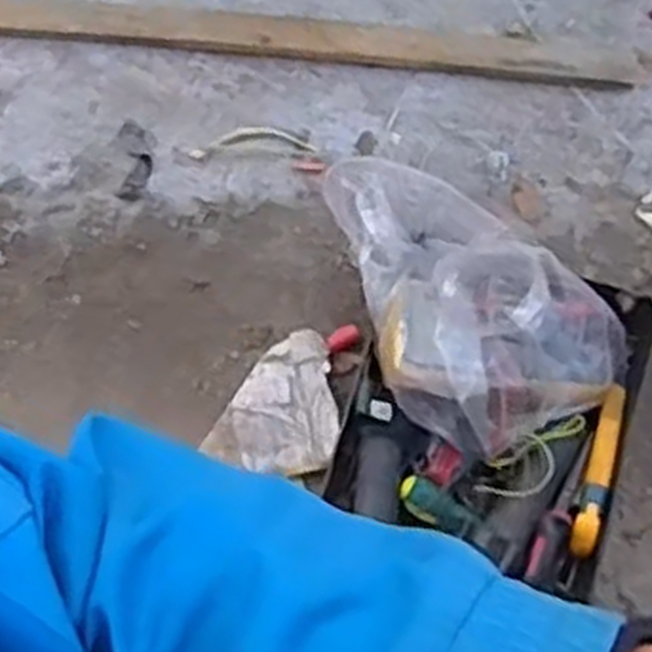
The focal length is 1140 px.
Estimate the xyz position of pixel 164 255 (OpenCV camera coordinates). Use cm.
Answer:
(-14.8, -6.4, 103.8)

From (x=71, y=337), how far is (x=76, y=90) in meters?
0.244

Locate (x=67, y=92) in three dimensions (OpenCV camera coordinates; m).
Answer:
(-0.248, -0.224, 1.077)

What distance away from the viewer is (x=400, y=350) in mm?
873

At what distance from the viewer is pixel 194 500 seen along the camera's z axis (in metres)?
0.387

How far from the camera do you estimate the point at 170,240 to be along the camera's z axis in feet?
3.420

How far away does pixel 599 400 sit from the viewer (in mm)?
916

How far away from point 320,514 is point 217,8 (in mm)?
778

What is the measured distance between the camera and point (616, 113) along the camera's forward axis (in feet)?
3.430

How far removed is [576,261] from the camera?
101.3cm

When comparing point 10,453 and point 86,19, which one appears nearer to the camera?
point 10,453

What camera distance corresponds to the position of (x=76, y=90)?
107.6cm

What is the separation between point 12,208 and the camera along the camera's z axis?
105.9 cm

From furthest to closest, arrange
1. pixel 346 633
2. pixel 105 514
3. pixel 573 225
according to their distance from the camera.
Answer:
1. pixel 573 225
2. pixel 105 514
3. pixel 346 633

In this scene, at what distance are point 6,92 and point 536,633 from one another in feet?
2.936

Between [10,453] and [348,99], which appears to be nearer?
[10,453]

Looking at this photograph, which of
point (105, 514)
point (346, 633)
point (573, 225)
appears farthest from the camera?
point (573, 225)

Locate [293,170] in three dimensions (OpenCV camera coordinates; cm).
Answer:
(-3.0, -14.4, 104.4)

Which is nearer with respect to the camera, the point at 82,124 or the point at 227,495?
the point at 227,495

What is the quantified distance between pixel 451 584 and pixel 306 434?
0.610m

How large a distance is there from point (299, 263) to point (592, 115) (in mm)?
301

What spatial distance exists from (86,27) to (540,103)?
1.428 feet

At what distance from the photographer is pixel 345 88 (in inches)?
41.08
